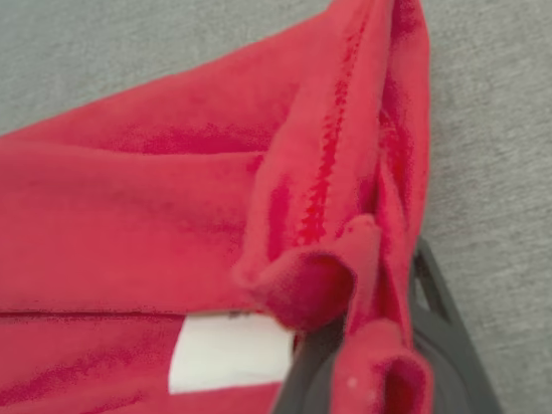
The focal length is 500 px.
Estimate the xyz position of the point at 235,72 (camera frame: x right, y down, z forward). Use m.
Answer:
(-0.010, -0.034, 0.131)

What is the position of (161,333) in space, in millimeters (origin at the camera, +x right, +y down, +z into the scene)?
(-25, 28, 115)

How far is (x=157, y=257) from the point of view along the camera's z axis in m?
0.120

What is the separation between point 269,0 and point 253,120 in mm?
67

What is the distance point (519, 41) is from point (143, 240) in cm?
10.9

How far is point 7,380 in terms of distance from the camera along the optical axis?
124 mm

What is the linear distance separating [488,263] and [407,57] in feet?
0.167

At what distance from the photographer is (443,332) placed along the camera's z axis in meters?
0.071

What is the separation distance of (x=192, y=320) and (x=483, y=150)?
0.077 m

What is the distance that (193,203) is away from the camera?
119 millimetres

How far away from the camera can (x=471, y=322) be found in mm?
96

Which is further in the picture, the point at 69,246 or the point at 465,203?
the point at 69,246

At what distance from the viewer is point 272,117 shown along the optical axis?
0.409 feet

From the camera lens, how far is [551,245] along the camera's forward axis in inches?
3.78

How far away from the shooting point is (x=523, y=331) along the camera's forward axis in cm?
9.1

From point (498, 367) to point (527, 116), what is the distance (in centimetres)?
6.1

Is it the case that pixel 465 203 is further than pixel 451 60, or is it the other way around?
pixel 451 60

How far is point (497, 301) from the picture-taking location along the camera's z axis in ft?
0.312

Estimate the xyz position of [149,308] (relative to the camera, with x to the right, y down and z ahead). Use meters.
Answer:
(-0.027, 0.022, 0.115)

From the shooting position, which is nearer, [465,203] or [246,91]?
[465,203]

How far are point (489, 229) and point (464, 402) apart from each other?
52 millimetres
